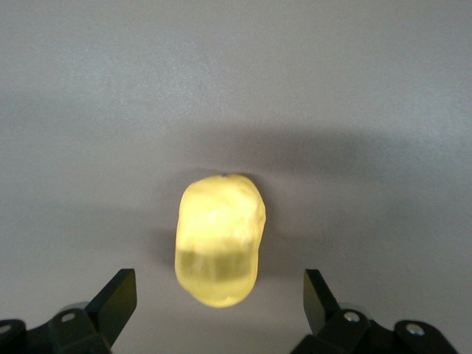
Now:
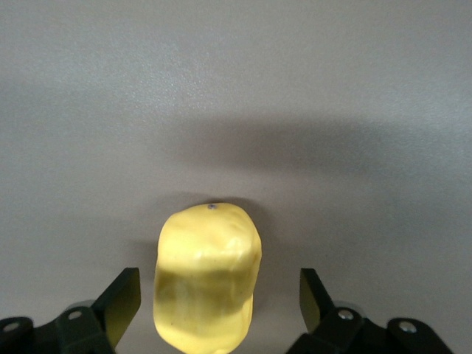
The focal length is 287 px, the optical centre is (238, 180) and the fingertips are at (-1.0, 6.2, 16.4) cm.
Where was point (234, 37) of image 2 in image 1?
[243, 37]
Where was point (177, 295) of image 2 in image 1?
[195, 248]
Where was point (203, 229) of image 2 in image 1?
[217, 193]
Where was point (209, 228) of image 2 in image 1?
[223, 192]
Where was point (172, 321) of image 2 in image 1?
[191, 270]
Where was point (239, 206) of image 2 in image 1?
[247, 178]
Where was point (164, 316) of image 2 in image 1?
[184, 266]
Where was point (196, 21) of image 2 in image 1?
[212, 24]
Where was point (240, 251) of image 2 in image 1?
[248, 211]
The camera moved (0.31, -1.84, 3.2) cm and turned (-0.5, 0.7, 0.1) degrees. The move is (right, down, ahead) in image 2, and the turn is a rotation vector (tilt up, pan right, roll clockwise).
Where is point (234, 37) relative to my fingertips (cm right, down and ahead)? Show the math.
In image 1: (243, 37)
Lens distortion: small
Corrected for the turn = (243, 37) rotated by (0.5, -0.7, -0.1) degrees = (239, 34)
Shift in x = 239 − 234 = 5 px, too small to triangulate
Depth ≈ 15.5 cm
Right of the camera = (x − centre x) × depth / focal length = (234 − 238) × 15.5 / 287 = -0.2 cm
Down from the camera = (y − centre y) × depth / focal length = (37 − 180) × 15.5 / 287 = -7.7 cm
From the fingertips = (right, down, depth) − fingertips = (-0.2, -7.7, 15.5) − (-1.0, 6.2, 16.4) = (0.8, -13.9, -0.9) cm
Between the fingers? no
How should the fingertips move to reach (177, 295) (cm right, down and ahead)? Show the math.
In image 1: (195, 248)
Lens distortion: small
Corrected for the turn = (195, 248) rotated by (0.5, -0.7, -0.1) degrees = (192, 246)
Shift in y = 246 − 295 = -49 px
Pixels from centre = 246 − 180 = 66 px
Depth = (focal length × move down − pixels from centre × move ahead) / shift = (287 × (-1.84) − 66 × 3.2) / (-49) = (-528.08 − 211.2) / (-49) = -739.28 / (-49) = 15.1 cm
Right of the camera = (x − centre x) × depth / focal length = (177 − 238) × 15.1 / 287 = -3.2 cm
Down from the camera = (y − centre y) × depth / focal length = (295 − 180) × 15.1 / 287 = 6.1 cm
From the fingertips = (right, down, depth) − fingertips = (-3.2, 6.1, 15.1) − (-1.0, 6.2, 16.4) = (-2.2, -0.1, -1.3) cm
Between the fingers? maybe
